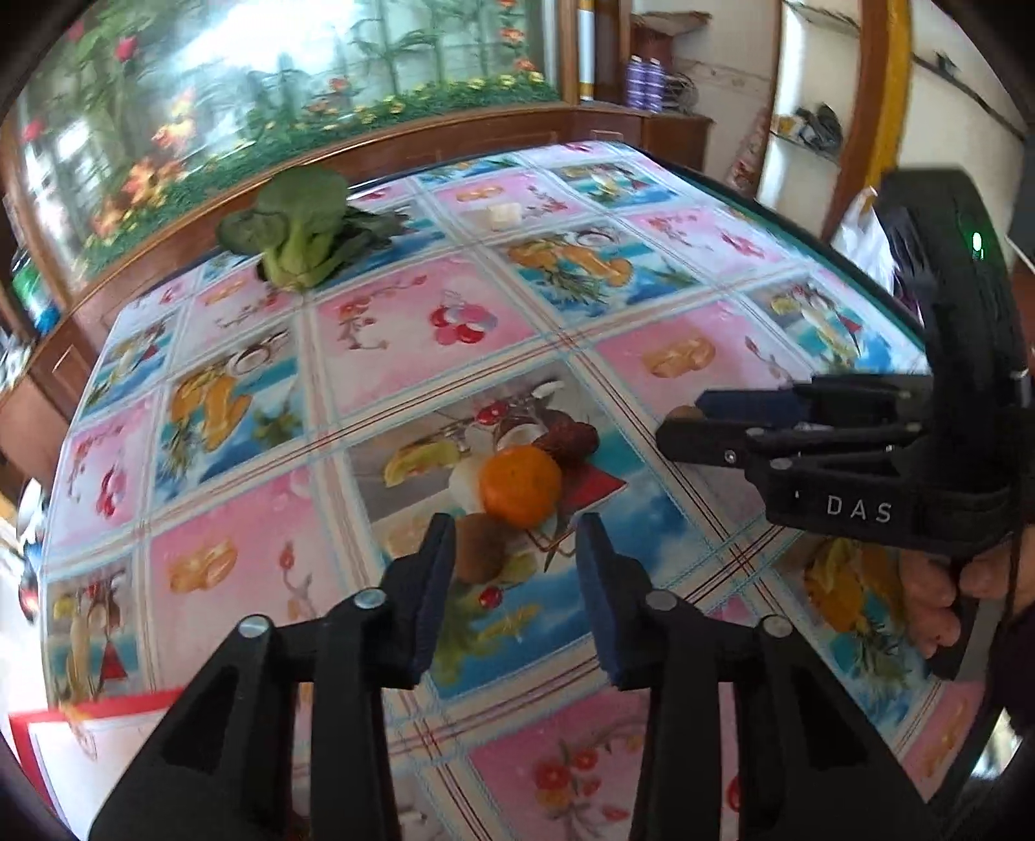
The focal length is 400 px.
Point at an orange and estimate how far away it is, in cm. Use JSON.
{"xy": [519, 483], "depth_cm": 14.5}
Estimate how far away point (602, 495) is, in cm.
16.6
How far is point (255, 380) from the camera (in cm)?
22.4
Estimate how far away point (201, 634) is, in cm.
12.5
